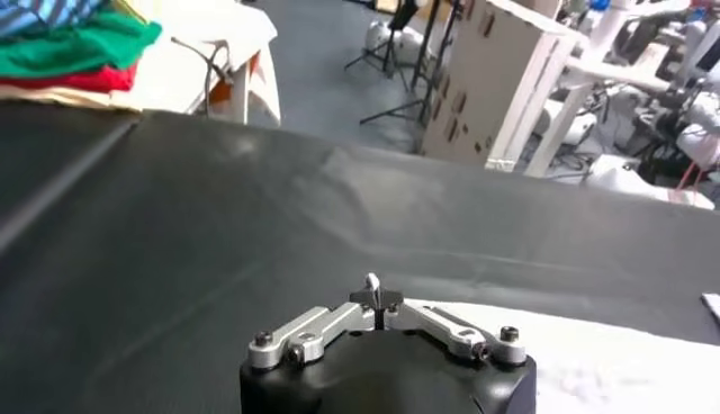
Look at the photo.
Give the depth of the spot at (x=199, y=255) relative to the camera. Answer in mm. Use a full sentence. The range from the camera to the spot at (x=199, y=255) is 278 mm.
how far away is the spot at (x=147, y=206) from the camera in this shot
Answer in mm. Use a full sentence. Looking through the camera, the spot at (x=147, y=206) is about 307 mm away.
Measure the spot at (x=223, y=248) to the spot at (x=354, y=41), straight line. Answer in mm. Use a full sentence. In the real scene, the spot at (x=223, y=248) and the spot at (x=354, y=41) are separated by 3903 mm, point to point.
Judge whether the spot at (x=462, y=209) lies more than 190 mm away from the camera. Yes.
